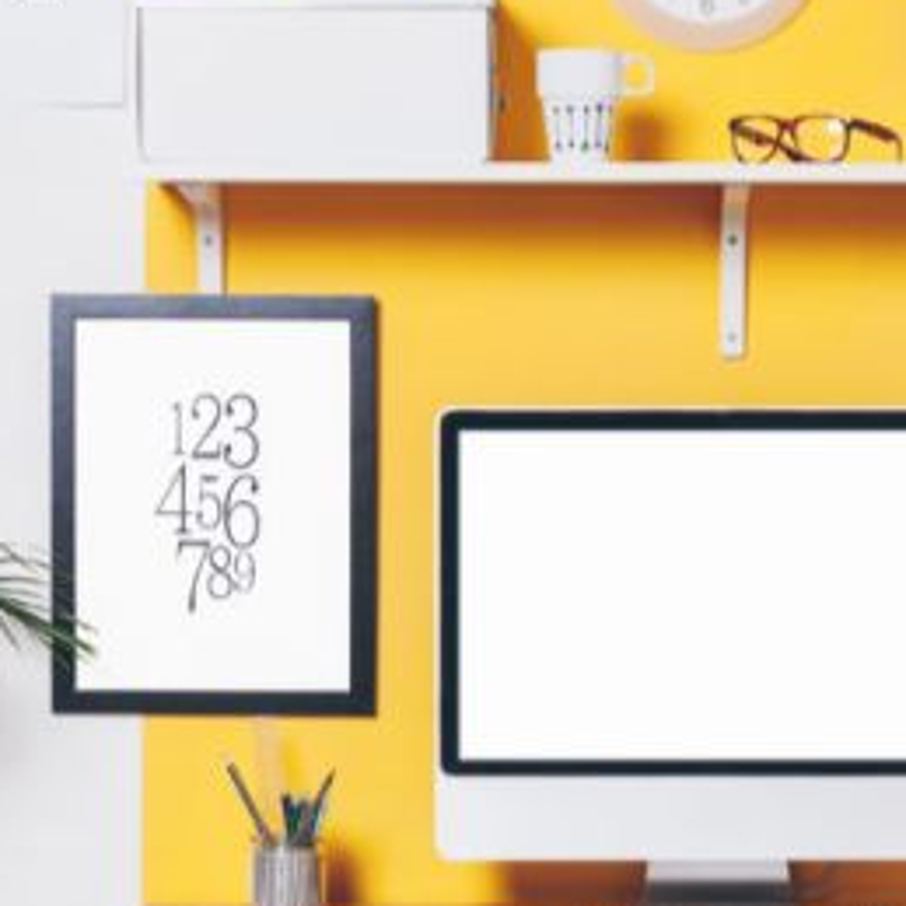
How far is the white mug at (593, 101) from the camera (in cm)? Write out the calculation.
Opposite edges: (592, 47), (592, 170)
Physical span ~ 12.8 cm
Apparent span = 170 - 47 = 123 px
Focal length ~ 3080 px
Distance = focal length * physical span / apparent span = 3080 * 12.8 / 123 = 320.5 cm
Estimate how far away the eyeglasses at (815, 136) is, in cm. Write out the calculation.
Opposite edges: (728, 140), (903, 140)
Physical span ~ 19.1 cm
Apparent span = 903 - 728 = 175 px
Distance = focal length * physical span / apparent span = 3080 * 19.1 / 175 = 336.2 cm
